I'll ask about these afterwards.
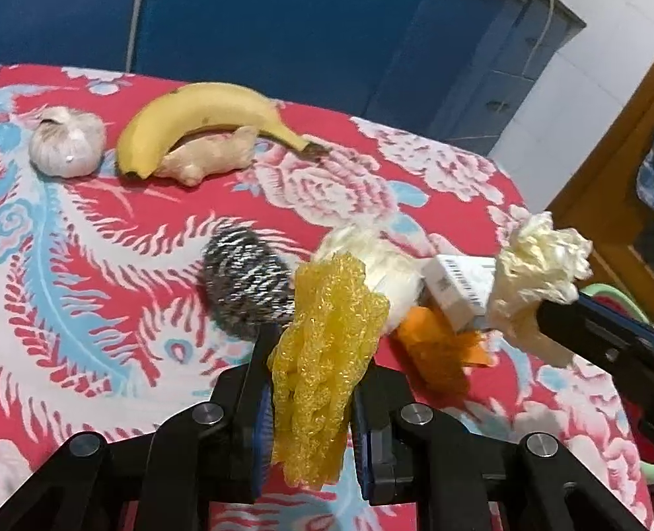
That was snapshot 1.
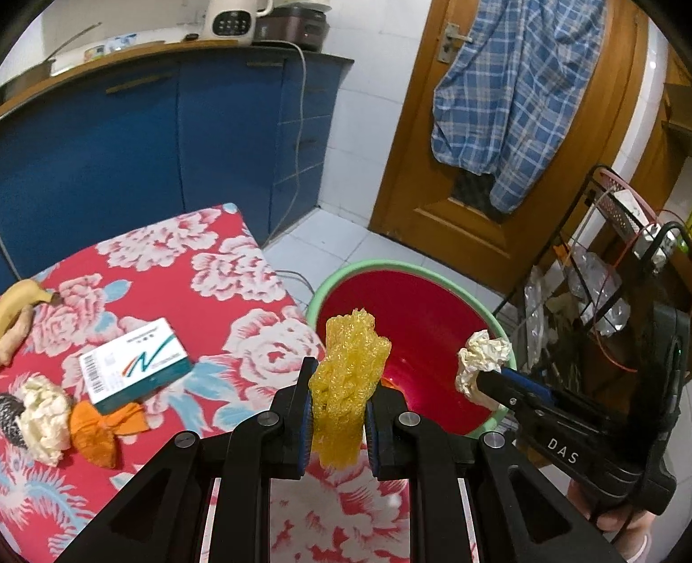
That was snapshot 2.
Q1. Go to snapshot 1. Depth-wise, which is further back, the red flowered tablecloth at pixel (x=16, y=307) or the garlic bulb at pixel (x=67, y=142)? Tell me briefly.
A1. It's the garlic bulb.

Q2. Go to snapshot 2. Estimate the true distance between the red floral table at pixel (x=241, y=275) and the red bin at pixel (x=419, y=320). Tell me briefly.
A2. Best guess: 264 mm.

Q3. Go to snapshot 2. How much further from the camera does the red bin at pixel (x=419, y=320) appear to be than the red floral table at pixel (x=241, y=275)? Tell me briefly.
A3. Something like 131 mm.

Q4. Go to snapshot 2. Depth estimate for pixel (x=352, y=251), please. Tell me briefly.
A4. Somewhere near 1215 mm.

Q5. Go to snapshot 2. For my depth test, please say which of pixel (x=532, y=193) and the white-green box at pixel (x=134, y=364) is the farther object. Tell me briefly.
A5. Pixel (x=532, y=193) is the farther one.

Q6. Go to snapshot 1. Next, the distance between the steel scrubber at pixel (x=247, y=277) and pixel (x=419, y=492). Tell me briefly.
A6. About 139 mm apart.

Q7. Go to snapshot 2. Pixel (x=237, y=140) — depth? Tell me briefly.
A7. The depth is 676 mm.

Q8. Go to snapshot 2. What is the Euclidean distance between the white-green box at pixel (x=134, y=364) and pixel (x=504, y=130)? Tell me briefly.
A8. Close to 1070 mm.

